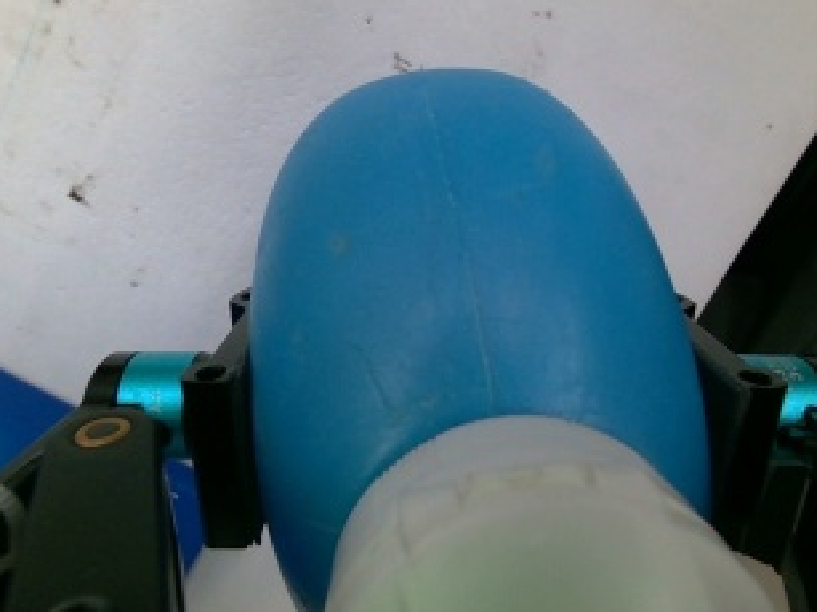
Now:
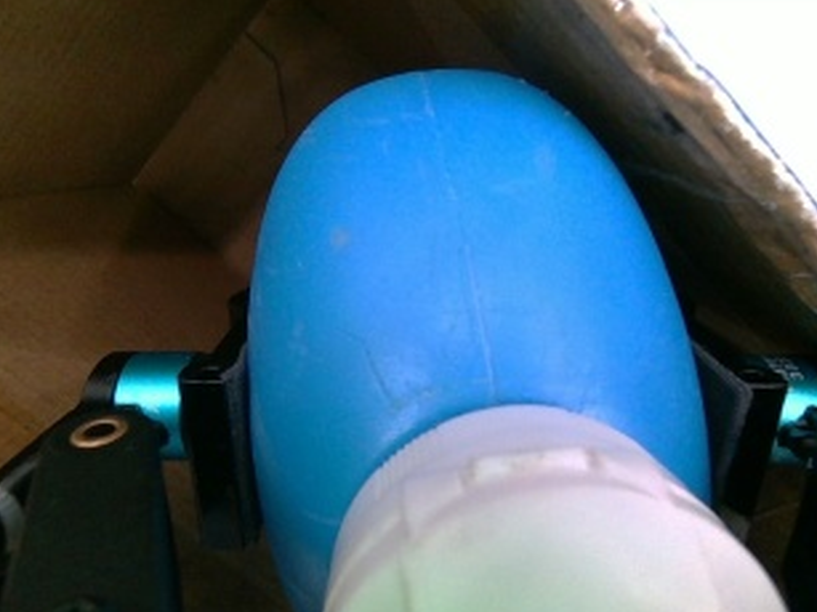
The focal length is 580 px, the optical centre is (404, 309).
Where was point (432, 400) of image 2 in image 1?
moved
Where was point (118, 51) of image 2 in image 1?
out of view
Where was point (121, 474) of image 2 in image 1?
on the gripper
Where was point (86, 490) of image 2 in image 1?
on the gripper
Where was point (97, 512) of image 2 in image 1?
on the gripper
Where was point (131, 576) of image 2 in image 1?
on the gripper
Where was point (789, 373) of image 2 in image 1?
on the gripper
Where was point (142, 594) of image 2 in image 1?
on the gripper
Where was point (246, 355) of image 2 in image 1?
on the gripper
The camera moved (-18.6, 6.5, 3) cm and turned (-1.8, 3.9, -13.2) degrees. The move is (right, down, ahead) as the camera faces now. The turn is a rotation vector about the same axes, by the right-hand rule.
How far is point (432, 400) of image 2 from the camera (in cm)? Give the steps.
In image 1: it moved, so can't triangulate
Depth ≈ 6.9 cm
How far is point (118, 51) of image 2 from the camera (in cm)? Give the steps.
In image 1: out of view, so can't triangulate
Depth ≈ 13.6 cm
